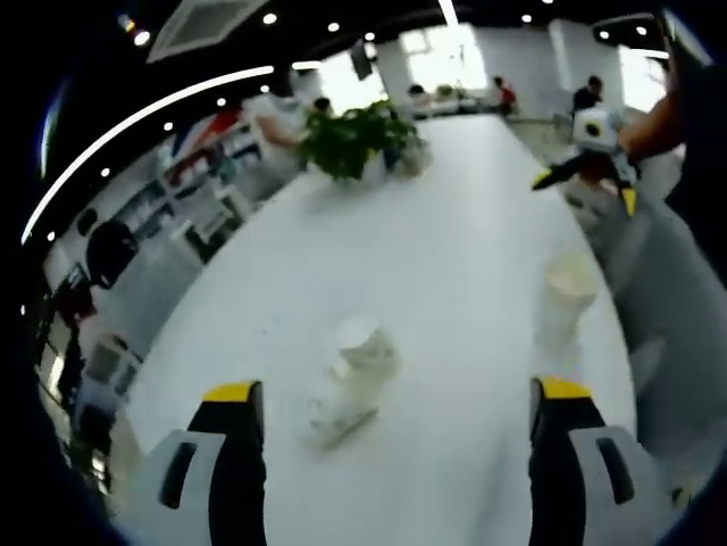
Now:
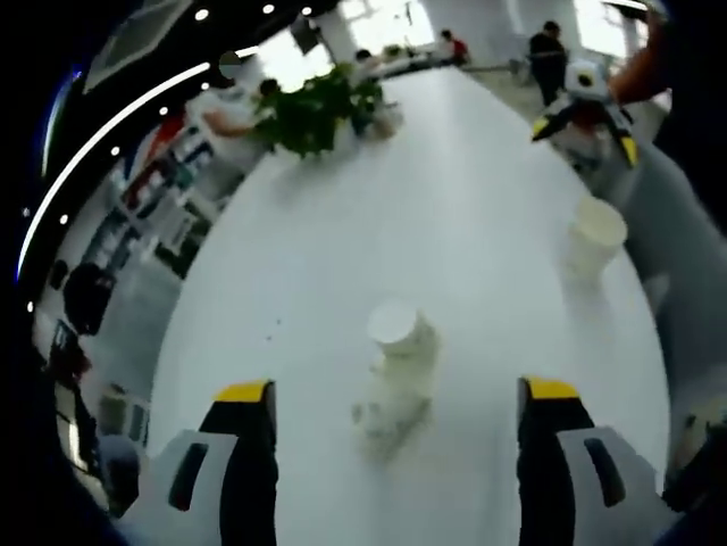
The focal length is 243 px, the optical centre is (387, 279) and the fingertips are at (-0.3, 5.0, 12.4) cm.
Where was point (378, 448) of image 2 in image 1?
[316, 437]
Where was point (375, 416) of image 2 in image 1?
[316, 409]
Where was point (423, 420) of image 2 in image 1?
[368, 424]
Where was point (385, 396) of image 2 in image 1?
[330, 395]
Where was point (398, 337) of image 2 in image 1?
[353, 345]
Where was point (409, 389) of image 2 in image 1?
[357, 394]
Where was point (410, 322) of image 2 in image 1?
[367, 335]
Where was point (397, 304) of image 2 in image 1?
[368, 318]
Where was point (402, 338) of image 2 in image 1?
[356, 347]
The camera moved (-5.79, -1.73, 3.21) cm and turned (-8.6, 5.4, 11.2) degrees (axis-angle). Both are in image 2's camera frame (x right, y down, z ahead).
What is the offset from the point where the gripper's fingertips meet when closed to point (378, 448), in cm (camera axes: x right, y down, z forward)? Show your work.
In image 1: (316, 437)
Lens distortion: too large to triangulate
Depth by eye ≈ 20.1 cm
Right of the camera ≈ -0.9 cm
Down from the camera ≈ 17.0 cm
Offset = (right, down, depth) − fingertips = (-0.9, 17.0, 20.1) − (-0.3, 5.0, 12.4) = (-0.6, 12.0, 7.7) cm
Between the fingers? no
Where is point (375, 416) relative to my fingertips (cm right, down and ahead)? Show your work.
In image 1: (316, 409)
Lens distortion: too large to triangulate
Depth by eye ≈ 20.9 cm
Right of the camera ≈ -1.2 cm
Down from the camera ≈ 13.3 cm
Offset = (right, down, depth) − fingertips = (-1.2, 13.3, 20.9) − (-0.3, 5.0, 12.4) = (-0.9, 8.3, 8.5) cm
Between the fingers? no
